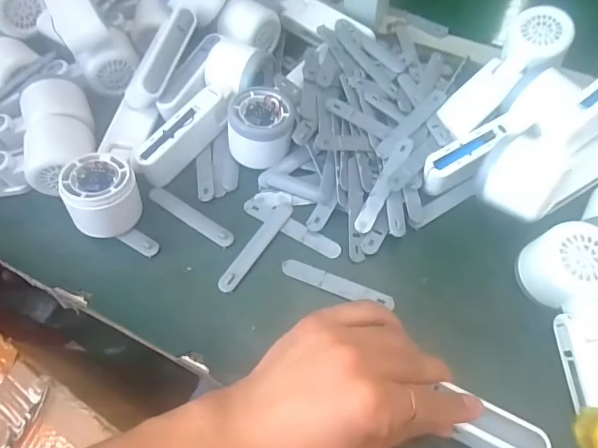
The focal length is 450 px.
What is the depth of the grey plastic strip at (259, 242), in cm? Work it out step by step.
Opposite edges: (288, 204), (221, 291)
Actual size ~ 9.4 cm
Apparent size = sqrt((288 - 221)**2 + (291 - 204)**2) = 110 px
Distance from the camera = focal length * actual size / apparent size = 450 * 9.4 / 110 = 38.5 cm
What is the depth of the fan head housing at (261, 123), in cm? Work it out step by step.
Opposite edges: (261, 87), (261, 169)
Actual size ~ 7.6 cm
Apparent size = 169 - 87 = 82 px
Distance from the camera = focal length * actual size / apparent size = 450 * 7.6 / 82 = 41.7 cm
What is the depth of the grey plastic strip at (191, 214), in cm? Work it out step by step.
Opposite edges: (150, 190), (232, 243)
Actual size ~ 8.7 cm
Apparent size = sqrt((232 - 150)**2 + (243 - 190)**2) = 98 px
Distance from the camera = focal length * actual size / apparent size = 450 * 8.7 / 98 = 39.9 cm
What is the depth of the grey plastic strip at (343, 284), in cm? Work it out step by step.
Opposite edges: (282, 265), (394, 308)
Actual size ~ 9.8 cm
Apparent size = sqrt((394 - 282)**2 + (308 - 265)**2) = 120 px
Distance from the camera = focal length * actual size / apparent size = 450 * 9.8 / 120 = 36.8 cm
